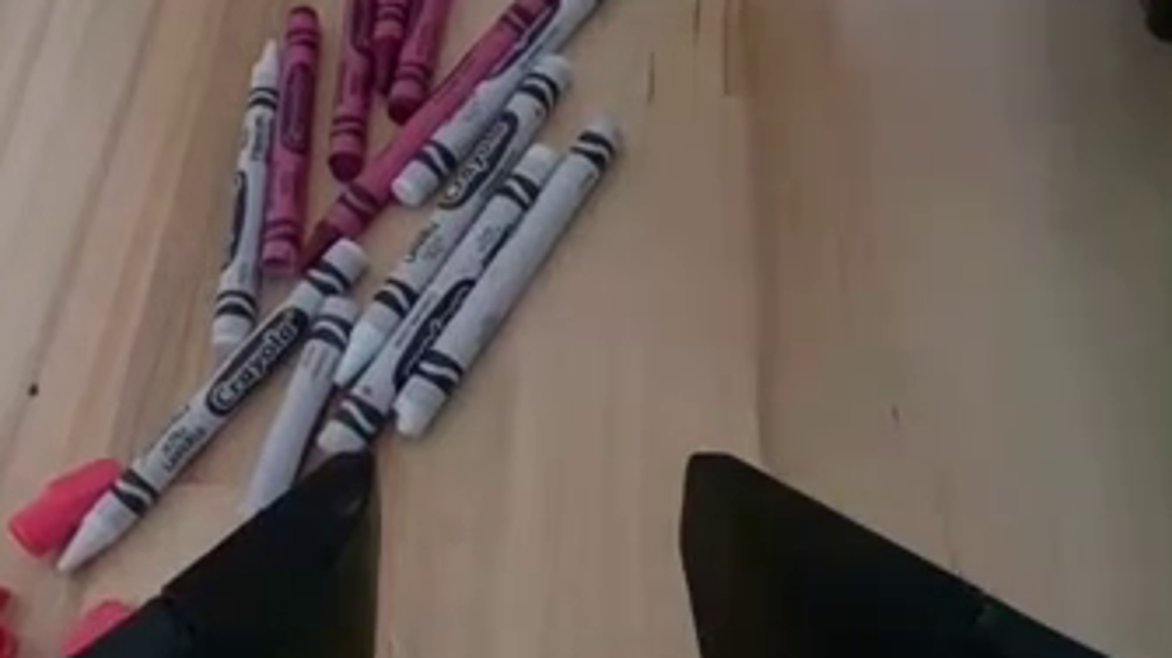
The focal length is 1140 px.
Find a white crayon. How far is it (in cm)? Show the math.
Position in the image: (474, 323)
Edges: (399, 423), (613, 123)
Size in the image = √((613 - 399)² + (423 - 123)²) = 369 px
True size ≈ 8.1 cm
Depth = focal length × true size / size in the image = 1140 × 8.1 / 369 = 25.0 cm
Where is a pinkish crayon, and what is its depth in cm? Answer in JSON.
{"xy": [355, 57], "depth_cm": 28.3}
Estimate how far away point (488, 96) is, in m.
0.26
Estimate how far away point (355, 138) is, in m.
0.27
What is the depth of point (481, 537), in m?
0.21
